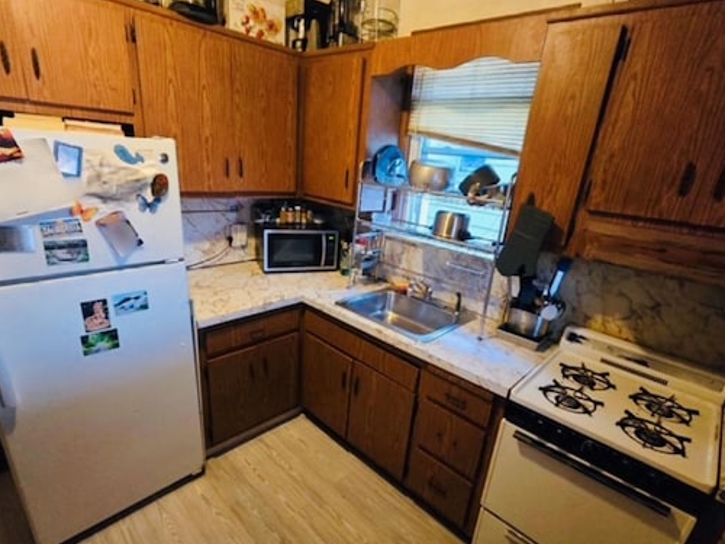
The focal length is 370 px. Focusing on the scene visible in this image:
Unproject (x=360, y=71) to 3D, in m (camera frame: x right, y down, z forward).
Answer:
(-0.01, -1.03, 1.99)

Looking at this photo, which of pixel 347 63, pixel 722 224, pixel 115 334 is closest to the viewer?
pixel 722 224

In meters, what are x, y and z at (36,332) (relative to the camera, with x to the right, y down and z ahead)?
(-1.08, 0.21, 1.22)

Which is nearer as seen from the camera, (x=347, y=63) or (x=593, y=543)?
(x=593, y=543)

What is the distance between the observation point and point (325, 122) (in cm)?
220

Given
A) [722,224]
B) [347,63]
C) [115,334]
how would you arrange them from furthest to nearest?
[347,63]
[115,334]
[722,224]

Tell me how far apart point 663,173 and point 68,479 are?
2.38 meters

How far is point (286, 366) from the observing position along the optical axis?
214 centimetres

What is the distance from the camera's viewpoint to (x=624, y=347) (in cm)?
151

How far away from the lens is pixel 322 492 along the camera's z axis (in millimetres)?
1805

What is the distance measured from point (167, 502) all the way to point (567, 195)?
7.24 ft

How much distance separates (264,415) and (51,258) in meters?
1.34

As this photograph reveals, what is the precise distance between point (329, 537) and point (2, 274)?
1.59 meters

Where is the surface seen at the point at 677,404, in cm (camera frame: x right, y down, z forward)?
(114, 48, 130)

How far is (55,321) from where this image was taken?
4.09 ft

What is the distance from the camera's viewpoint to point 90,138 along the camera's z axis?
4.09 feet

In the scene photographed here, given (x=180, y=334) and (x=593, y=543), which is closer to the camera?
(x=593, y=543)

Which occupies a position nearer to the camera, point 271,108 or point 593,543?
point 593,543

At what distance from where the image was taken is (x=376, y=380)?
179cm

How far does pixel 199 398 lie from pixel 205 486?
1.55 feet

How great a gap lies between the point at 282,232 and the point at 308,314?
0.57 meters

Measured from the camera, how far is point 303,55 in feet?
7.32

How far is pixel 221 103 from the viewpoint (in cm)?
198
